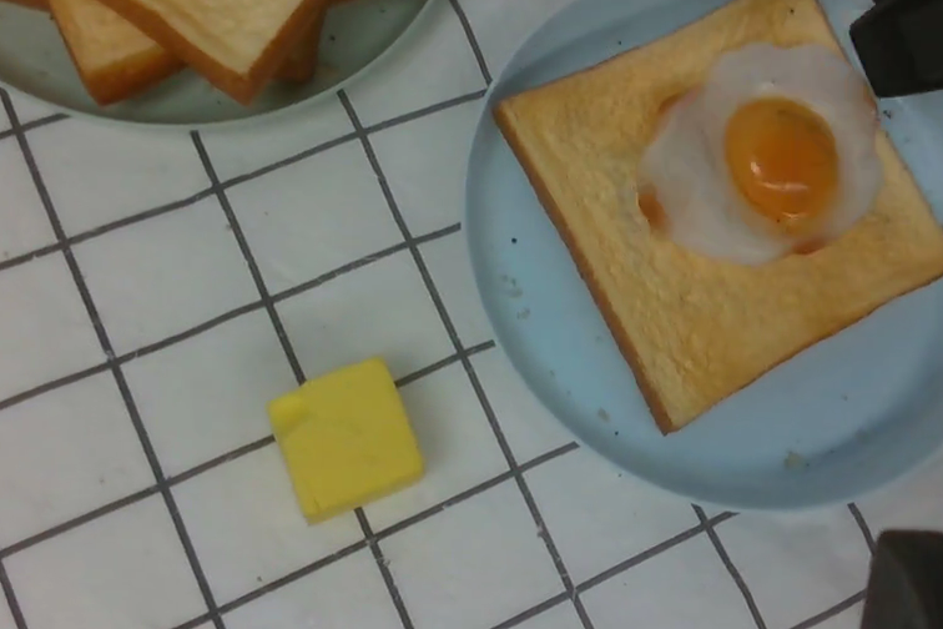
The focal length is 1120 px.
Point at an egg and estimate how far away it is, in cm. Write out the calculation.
Pixel: (764, 164)
Edge pixels: (759, 44), (759, 263)
Size in the image = 263 − 44 = 219 px
Physical size ≈ 7.1 cm
Distance from the camera = focal length × physical size ÷ size in the image = 1120 × 7.1 ÷ 219 = 36.3 cm
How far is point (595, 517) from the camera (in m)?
0.35
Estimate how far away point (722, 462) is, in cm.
35.9
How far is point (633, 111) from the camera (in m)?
0.36
